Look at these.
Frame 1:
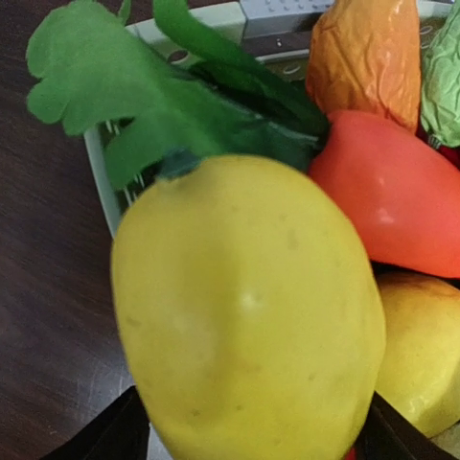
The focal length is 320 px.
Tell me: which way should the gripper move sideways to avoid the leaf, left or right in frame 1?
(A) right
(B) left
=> (A)
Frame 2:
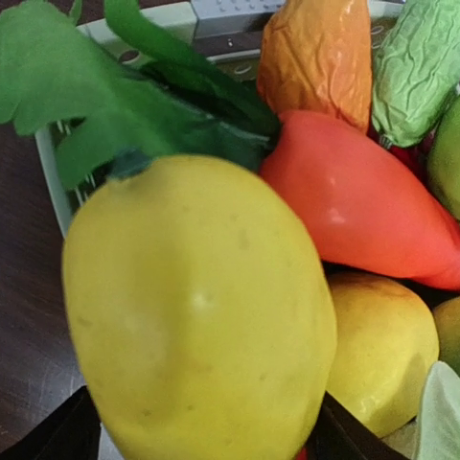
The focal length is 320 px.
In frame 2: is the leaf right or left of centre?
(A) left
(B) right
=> (A)
